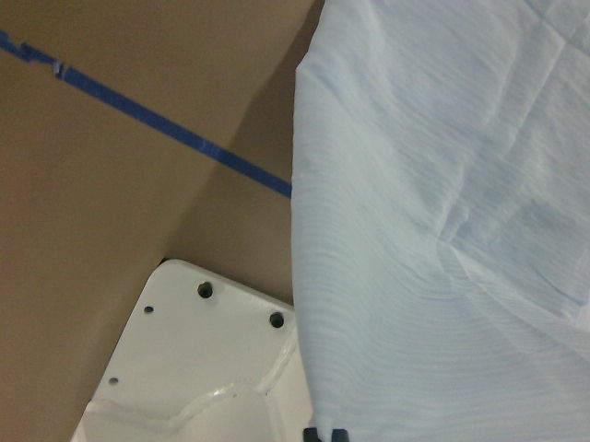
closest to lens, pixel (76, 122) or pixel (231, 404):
Pixel (76, 122).
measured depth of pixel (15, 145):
28.2cm.
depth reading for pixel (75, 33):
28.0cm.
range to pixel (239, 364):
34.7cm.
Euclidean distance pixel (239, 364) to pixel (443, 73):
28.0cm.
